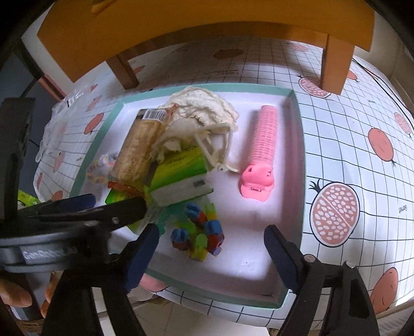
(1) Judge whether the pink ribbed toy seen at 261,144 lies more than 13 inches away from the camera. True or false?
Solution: False
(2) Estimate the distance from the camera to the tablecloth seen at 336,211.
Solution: ~4.9 inches
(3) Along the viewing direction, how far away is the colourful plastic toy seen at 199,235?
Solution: ~4.6 inches
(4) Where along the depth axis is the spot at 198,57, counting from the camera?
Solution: ~12.0 inches
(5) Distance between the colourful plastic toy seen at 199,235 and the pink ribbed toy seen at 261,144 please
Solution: ~3.8 inches
